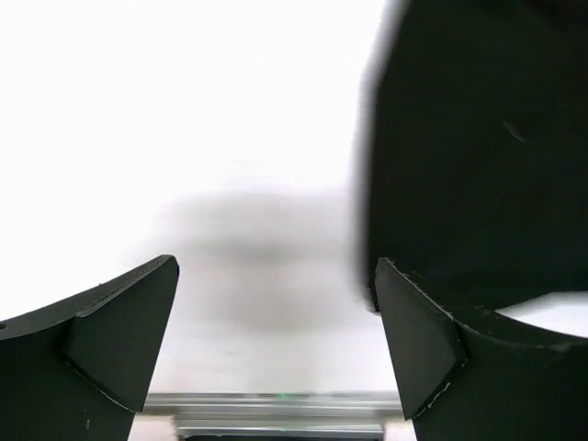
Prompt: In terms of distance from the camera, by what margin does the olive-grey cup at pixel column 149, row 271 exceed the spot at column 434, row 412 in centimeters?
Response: I can't see the olive-grey cup here.

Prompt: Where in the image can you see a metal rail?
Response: column 276, row 404

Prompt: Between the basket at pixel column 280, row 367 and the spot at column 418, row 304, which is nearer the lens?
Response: This photo doesn't show any basket.

